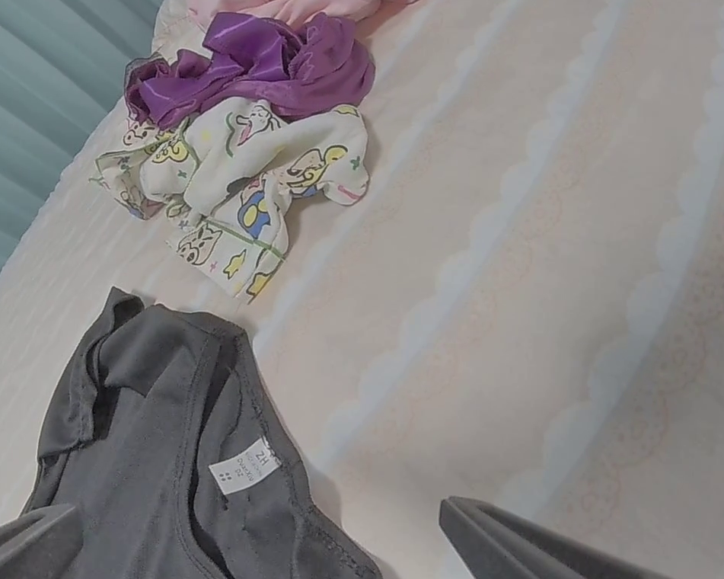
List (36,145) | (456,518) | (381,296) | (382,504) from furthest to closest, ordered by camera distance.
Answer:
(36,145)
(381,296)
(382,504)
(456,518)

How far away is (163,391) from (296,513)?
11.3cm

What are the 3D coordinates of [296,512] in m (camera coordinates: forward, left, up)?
(0.152, 0.024, -0.095)

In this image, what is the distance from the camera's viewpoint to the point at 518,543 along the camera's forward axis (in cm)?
7.1

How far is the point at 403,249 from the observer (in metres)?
0.208

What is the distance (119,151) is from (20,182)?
123.3cm

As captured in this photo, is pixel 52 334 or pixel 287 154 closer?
pixel 287 154

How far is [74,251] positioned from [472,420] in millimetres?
588

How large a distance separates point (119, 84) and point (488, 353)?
5.184ft

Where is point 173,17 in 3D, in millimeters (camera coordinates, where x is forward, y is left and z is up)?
(836, 444, 727)

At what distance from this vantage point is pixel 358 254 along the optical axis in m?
0.220

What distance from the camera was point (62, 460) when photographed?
24.4 cm

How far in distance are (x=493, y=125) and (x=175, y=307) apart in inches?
9.81

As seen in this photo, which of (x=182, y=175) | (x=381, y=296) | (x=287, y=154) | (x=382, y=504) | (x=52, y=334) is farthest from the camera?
(x=52, y=334)

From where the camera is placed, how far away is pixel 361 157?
0.771 ft

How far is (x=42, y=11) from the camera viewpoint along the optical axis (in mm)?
885

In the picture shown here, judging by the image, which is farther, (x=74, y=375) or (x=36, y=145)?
(x=36, y=145)

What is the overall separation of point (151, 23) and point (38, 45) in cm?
43.2

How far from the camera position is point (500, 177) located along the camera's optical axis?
20.1 cm

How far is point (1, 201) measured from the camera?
101.6 cm

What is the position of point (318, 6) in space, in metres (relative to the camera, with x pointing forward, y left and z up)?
(0.305, 0.024, 0.246)

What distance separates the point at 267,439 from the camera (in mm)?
183

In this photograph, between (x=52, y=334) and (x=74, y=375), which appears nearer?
(x=74, y=375)
